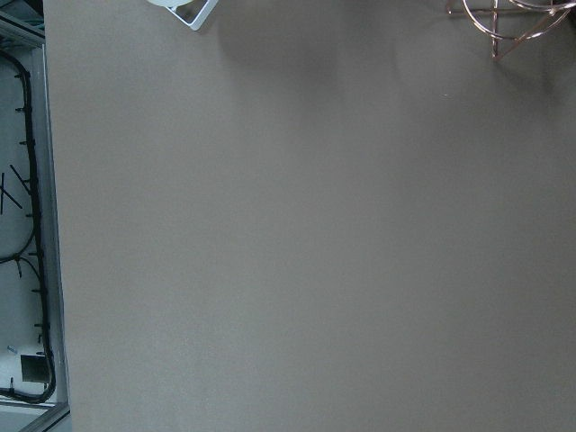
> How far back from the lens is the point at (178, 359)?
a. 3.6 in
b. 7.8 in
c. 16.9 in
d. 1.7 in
c
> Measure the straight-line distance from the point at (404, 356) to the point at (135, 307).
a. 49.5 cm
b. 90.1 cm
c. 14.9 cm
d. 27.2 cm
d
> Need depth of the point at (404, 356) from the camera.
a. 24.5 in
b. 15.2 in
b
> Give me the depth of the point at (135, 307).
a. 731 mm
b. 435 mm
b
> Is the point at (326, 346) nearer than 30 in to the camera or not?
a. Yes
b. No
a
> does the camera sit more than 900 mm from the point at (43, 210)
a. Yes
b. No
a
